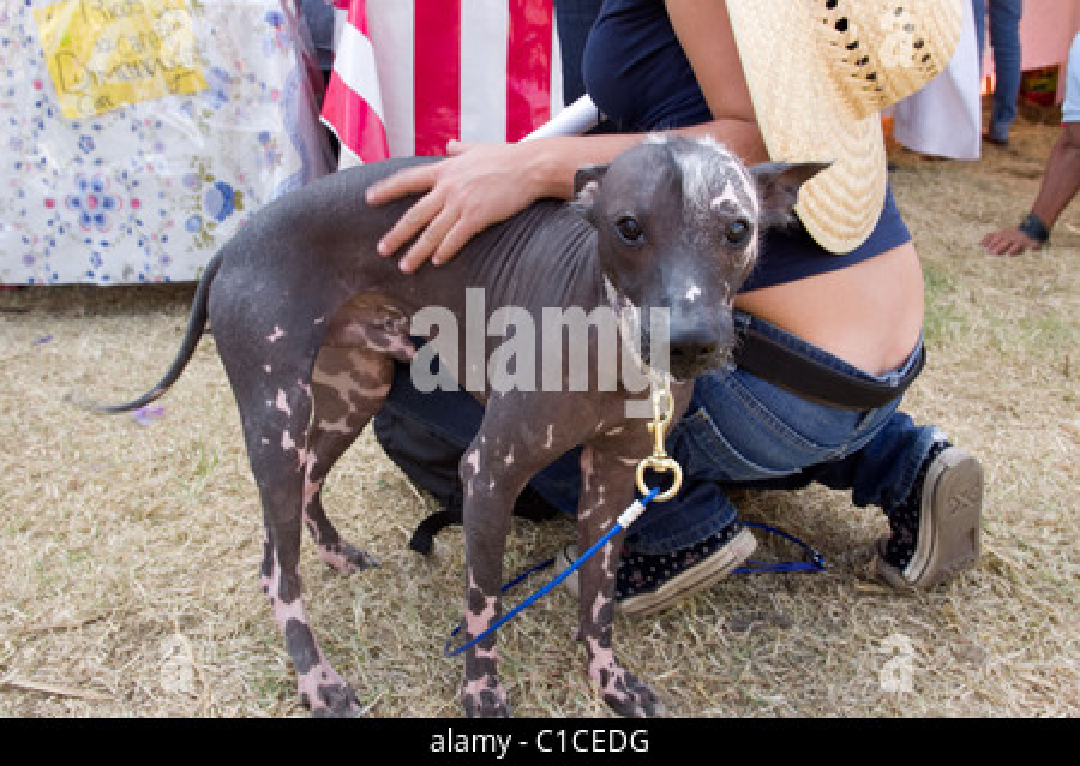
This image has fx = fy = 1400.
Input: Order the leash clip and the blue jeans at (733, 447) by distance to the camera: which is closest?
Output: The leash clip.
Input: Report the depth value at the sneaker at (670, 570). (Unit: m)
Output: 1.41 m.
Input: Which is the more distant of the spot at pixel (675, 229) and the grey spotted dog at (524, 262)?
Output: The grey spotted dog at (524, 262).
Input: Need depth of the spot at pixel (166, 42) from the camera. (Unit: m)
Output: 2.01 m.
